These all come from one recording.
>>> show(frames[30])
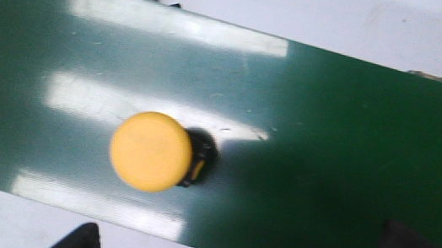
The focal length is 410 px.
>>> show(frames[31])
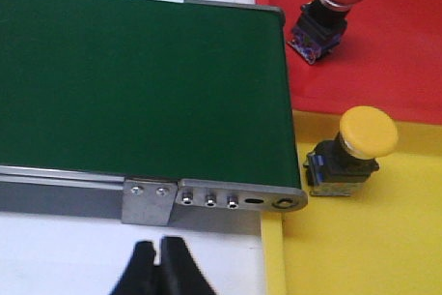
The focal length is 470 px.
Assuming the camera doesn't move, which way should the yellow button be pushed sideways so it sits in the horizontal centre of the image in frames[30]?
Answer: right
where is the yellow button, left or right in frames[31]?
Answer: right
